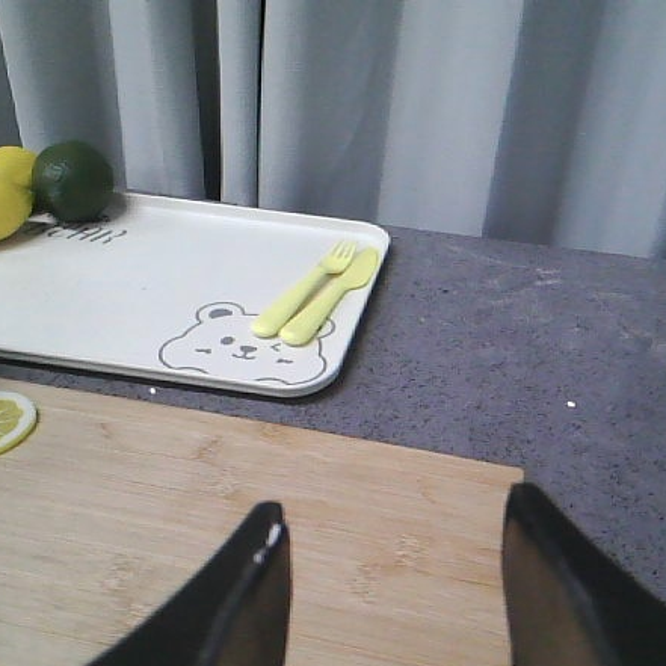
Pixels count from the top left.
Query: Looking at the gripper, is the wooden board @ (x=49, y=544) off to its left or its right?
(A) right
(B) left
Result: B
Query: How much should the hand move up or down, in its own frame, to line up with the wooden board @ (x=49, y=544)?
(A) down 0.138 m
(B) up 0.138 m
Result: A
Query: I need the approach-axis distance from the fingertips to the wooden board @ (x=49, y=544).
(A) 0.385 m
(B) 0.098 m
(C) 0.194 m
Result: C
